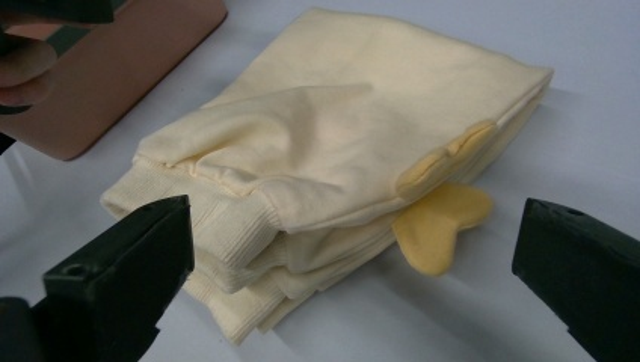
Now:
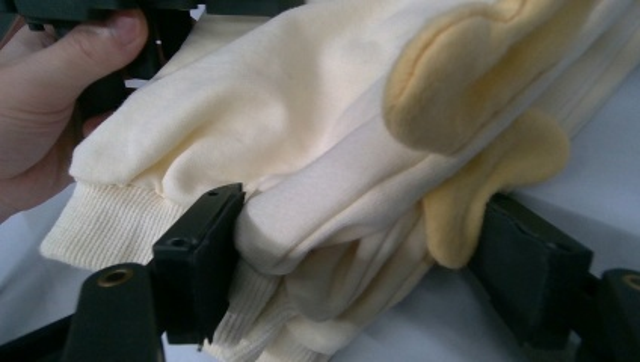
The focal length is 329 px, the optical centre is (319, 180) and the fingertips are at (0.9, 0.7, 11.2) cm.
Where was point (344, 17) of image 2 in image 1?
[337, 97]
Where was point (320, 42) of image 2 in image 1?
[319, 108]
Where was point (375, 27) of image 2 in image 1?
[357, 107]
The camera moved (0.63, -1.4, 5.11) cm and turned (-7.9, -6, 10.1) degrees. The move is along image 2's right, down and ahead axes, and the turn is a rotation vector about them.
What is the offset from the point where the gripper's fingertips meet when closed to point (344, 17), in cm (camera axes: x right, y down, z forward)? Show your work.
Same point in image 1: (337, 97)
Lens distortion: small
Corrected for the turn = (337, 97) rotated by (7.9, 6, -10.1) degrees = (354, 41)
Parallax in y = 41 - 17 = 24 px
Pixels from centre = 41 - 180 = -139 px
Depth = (focal length * move down - pixels from centre * move ahead) / parallax = (329 * (-1.4) - (-139) * 5.11) / 24 = (-460.6 - (-710.29)) / 24 = 249.69 / 24 = 10.4 cm
Right of the camera = (x - centre x) * depth / focal length = (344 - 319) * 10.4 / 329 = 0.8 cm
Down from the camera = (y - centre y) * depth / focal length = (17 - 180) * 10.4 / 329 = -5.2 cm
From the fingertips = (right, down, depth) - fingertips = (0.8, -5.2, 10.4) - (0.9, 0.7, 11.2) = (-0.1, -5.9, -0.8) cm
Between the fingers? no
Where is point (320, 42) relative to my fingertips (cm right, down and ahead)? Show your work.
Same point in image 1: (319, 108)
Lens distortion: small, but there's too little parallax to triangulate reliably
Estimated depth: about 10.1 cm
Right of the camera = (x - centre x) * depth / focal length = (320 - 319) * 10.1 / 329 = 0.0 cm
Down from the camera = (y - centre y) * depth / focal length = (42 - 180) * 10.1 / 329 = -4.2 cm
From the fingertips = (right, down, depth) - fingertips = (0.0, -4.2, 10.1) - (0.9, 0.7, 11.2) = (-0.9, -4.9, -1.1) cm
Between the fingers? no
